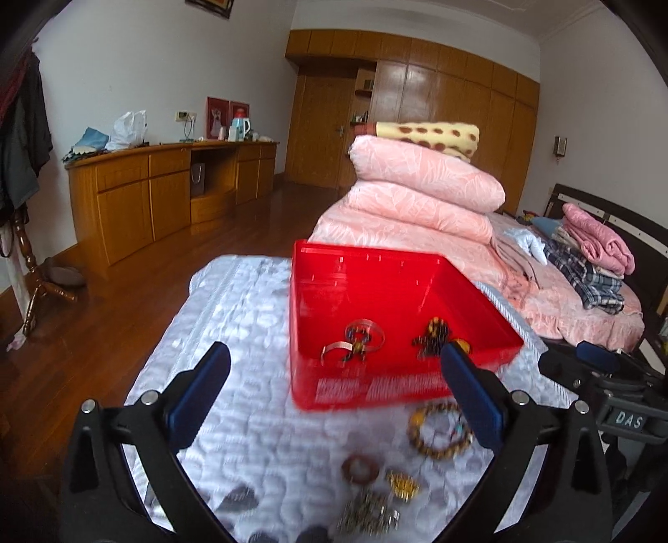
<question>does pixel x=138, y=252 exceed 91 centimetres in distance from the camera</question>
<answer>Yep.</answer>
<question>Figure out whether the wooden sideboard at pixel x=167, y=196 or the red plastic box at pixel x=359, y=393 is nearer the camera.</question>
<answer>red plastic box</answer>
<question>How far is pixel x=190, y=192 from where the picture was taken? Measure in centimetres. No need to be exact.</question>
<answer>153</answer>
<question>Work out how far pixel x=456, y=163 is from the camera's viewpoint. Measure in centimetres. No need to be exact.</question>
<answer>86</answer>
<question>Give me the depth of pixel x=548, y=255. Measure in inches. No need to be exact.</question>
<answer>40</answer>
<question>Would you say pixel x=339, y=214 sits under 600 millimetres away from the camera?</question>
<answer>Nope.</answer>
